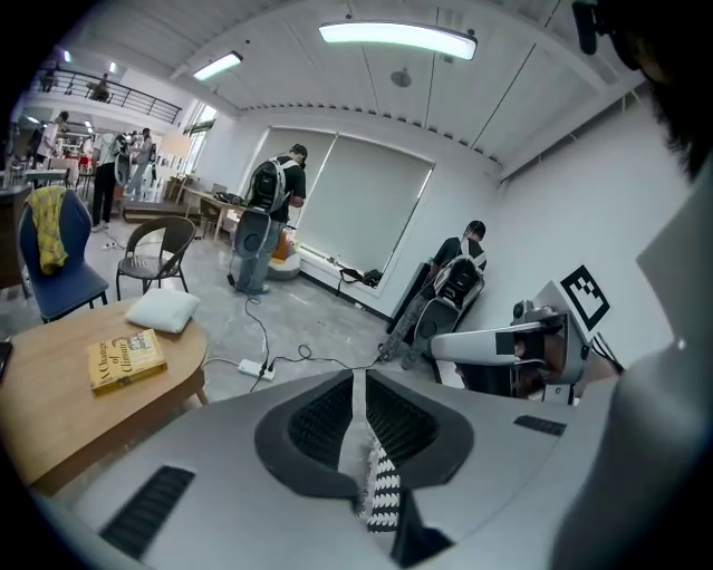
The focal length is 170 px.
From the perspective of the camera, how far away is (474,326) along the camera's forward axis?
1.436 m

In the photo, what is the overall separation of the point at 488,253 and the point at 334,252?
223.8 centimetres

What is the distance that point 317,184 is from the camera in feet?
8.774

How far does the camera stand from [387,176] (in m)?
2.357

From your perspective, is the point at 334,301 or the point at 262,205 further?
the point at 334,301

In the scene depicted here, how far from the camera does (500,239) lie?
156.5cm

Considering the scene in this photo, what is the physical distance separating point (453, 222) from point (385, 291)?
141.0 cm

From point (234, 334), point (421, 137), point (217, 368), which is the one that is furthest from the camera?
point (421, 137)

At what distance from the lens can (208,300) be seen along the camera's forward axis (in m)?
1.237

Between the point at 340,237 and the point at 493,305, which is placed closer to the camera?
the point at 493,305

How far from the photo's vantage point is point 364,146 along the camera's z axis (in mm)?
2360

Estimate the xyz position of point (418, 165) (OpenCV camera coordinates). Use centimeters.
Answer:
(95.1, -183.4, 219.4)

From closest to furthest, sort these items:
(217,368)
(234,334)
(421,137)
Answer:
(217,368) < (234,334) < (421,137)

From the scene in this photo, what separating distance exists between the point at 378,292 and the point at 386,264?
1.470ft

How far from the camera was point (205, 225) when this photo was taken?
8.344 ft

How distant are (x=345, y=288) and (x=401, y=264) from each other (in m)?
0.931

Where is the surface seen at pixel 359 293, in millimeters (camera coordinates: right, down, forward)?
(52, 139, 2608)

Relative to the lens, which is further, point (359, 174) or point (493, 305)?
point (359, 174)

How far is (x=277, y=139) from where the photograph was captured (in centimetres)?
269.9

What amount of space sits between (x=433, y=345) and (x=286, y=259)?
271.3cm

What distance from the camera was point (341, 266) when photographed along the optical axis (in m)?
2.725

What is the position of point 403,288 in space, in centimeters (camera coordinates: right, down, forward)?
(68.6, 4.8, 241.9)

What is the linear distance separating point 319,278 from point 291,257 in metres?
0.570
